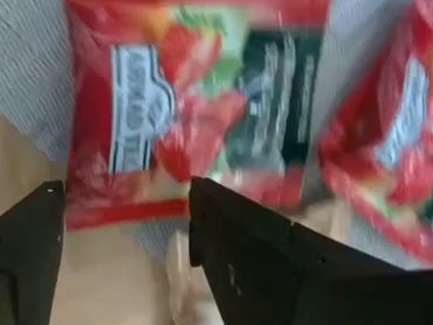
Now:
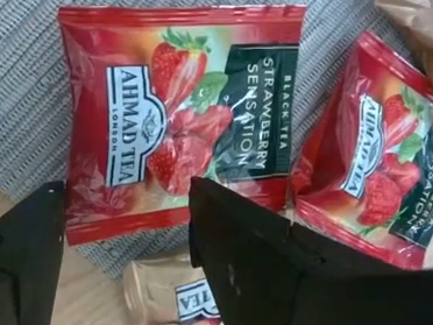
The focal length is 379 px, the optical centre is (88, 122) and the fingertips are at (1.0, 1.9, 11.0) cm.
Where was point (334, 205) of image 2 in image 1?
[366, 176]
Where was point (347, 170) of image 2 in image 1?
[384, 140]
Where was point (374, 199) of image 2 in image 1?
[407, 177]
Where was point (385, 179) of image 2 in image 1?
[422, 158]
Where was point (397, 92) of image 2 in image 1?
out of view
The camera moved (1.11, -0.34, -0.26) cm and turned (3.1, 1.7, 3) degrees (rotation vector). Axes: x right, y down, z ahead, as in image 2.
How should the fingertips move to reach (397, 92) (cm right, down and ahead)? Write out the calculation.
Match in image 1: out of view, so can't triangulate
Depth ≈ 12.4 cm
Right of the camera ≈ 10.3 cm
Down from the camera ≈ -1.0 cm
Offset = (right, down, depth) - fingertips = (10.3, -1.0, 12.4) - (1.0, 1.9, 11.0) = (9.3, -2.9, 1.4) cm
Between the fingers? no
